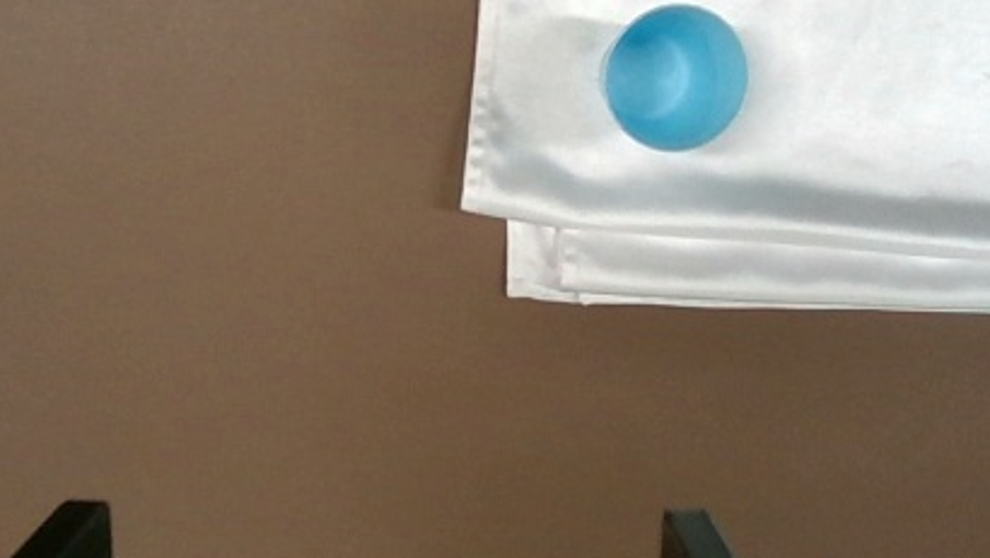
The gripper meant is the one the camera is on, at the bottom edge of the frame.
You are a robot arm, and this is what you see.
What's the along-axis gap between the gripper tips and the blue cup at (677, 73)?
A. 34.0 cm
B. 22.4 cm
A.
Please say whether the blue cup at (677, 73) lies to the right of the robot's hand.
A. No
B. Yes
B.
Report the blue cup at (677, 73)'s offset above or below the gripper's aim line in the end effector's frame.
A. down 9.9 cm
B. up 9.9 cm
B.
